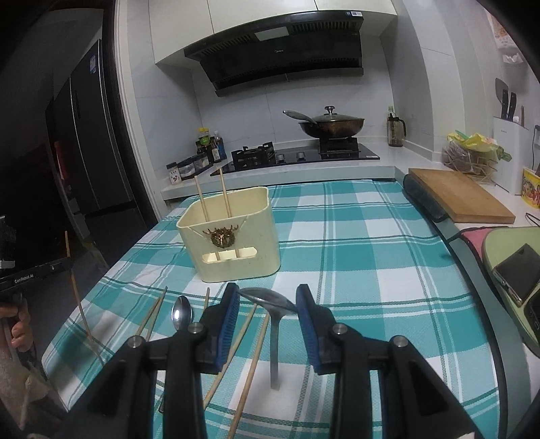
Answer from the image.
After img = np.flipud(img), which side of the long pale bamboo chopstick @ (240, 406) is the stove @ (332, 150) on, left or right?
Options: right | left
right
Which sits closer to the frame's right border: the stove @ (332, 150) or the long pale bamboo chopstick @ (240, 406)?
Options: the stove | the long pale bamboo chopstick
the stove
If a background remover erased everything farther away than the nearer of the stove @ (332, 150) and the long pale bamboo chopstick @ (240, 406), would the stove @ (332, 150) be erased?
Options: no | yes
yes
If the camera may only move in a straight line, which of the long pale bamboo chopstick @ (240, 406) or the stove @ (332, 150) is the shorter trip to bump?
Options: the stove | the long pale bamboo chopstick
the long pale bamboo chopstick
